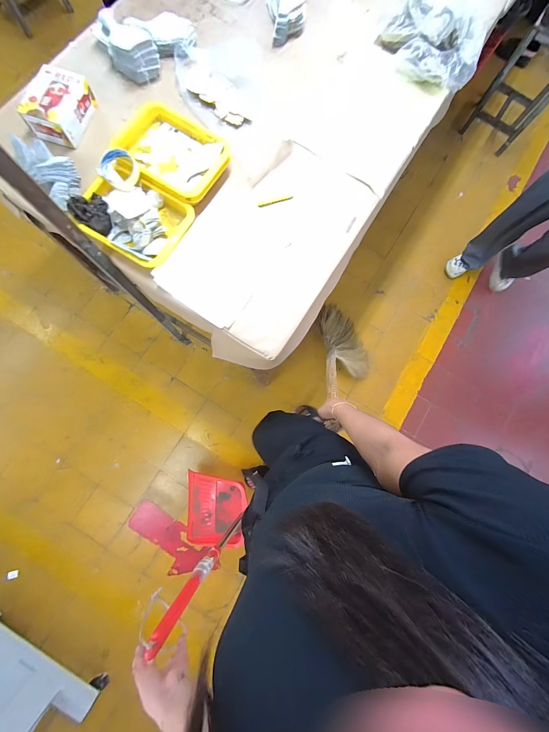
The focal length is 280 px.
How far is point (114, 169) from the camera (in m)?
0.666
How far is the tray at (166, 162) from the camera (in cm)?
72.2
